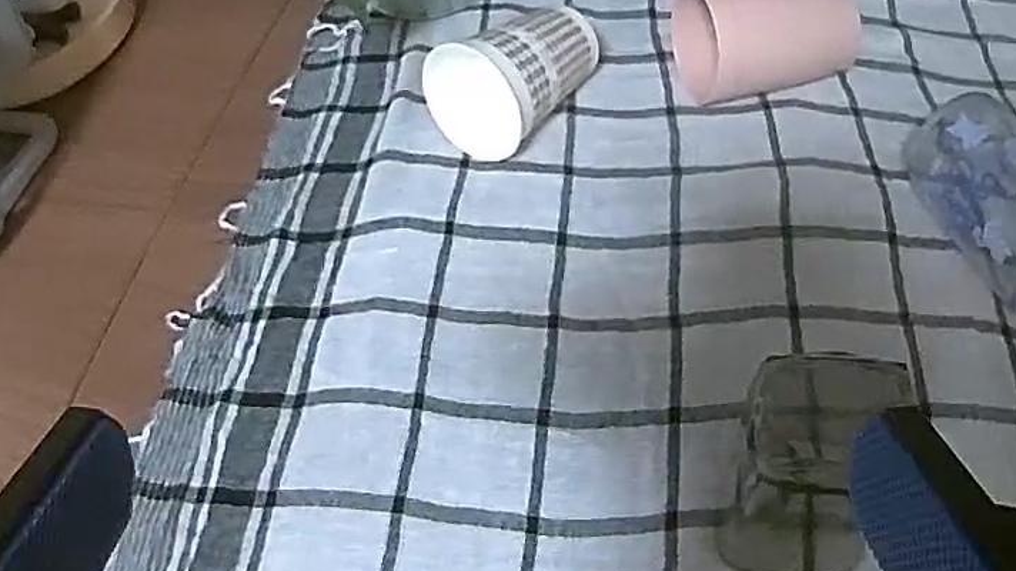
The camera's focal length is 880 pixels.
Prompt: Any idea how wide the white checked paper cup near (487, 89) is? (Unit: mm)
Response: Approximately 61mm.

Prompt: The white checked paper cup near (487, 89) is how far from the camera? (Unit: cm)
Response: The camera is 48.4cm from the white checked paper cup near (487, 89).

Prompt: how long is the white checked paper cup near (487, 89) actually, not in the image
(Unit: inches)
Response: I'd guess 4.3in.

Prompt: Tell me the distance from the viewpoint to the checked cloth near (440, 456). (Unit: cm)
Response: Around 38.1cm.

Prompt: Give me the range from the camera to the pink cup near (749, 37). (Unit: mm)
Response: It's about 488mm away.

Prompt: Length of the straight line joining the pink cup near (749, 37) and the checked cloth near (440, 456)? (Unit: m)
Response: About 0.288m apart.

